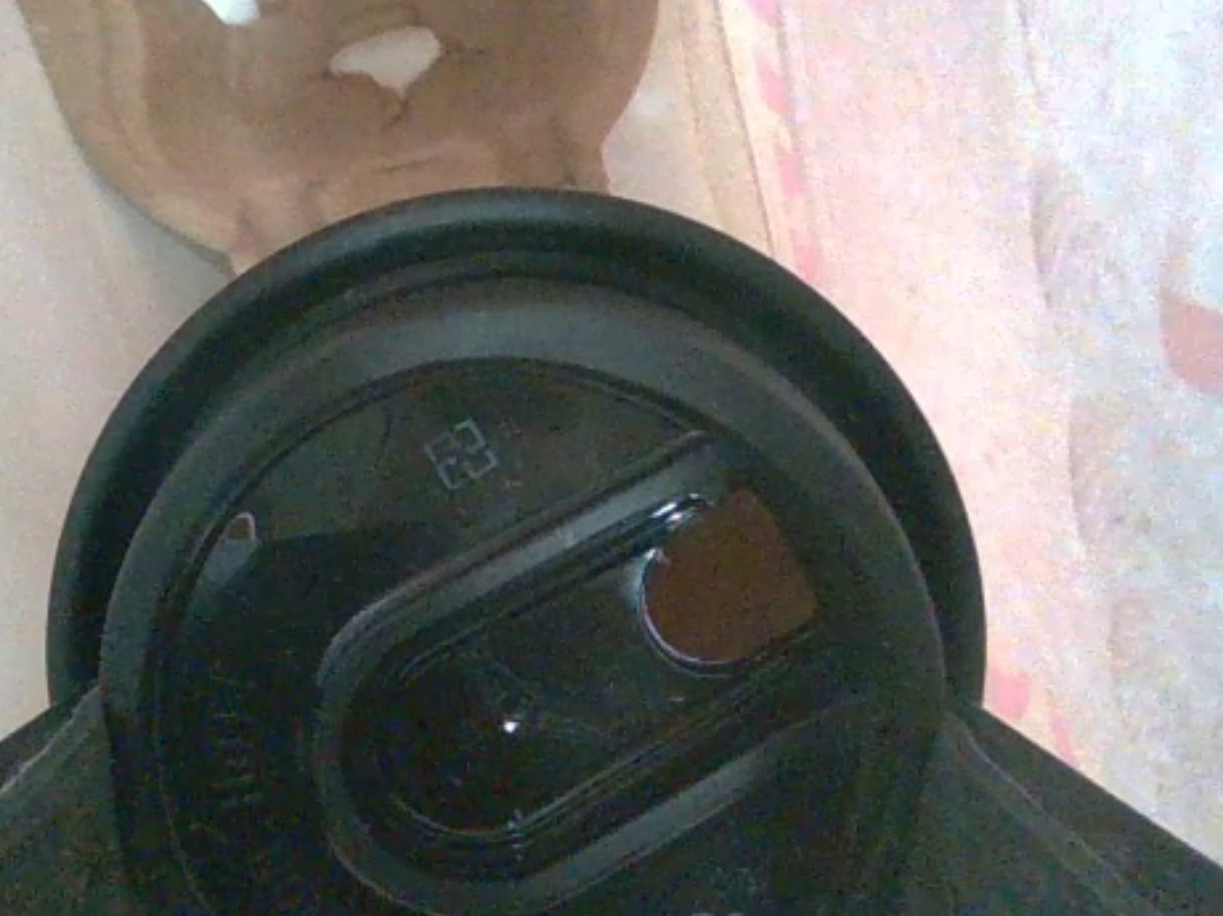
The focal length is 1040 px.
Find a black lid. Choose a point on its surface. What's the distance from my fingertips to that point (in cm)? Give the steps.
Where the fingertips would meet: at (510, 734), depth ≈ 9.6 cm
Black lid: at (529, 534), depth ≈ 8.5 cm
Forward = object depth − fingertip depth = 8.5 − 9.6 = -1.1 cm
Right of the fingertips ≈ 0.1 cm
Down from the fingertips ≈ -2.0 cm
Straight-line distance = √(forward² + right² + down²) = √((-1.1)² + 0.1² + (-2.0)²) = 2.3 cm
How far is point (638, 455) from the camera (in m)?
0.085
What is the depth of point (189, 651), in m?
0.088
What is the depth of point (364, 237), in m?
0.090
